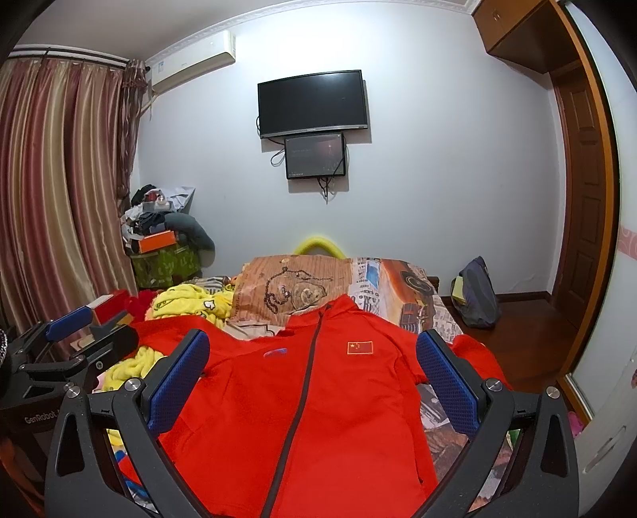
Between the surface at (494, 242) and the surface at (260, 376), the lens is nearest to the surface at (260, 376).
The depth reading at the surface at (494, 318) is 4.2 feet.
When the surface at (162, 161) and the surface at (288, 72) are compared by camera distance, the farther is the surface at (162, 161).
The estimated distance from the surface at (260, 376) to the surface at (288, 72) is 6.0 feet.
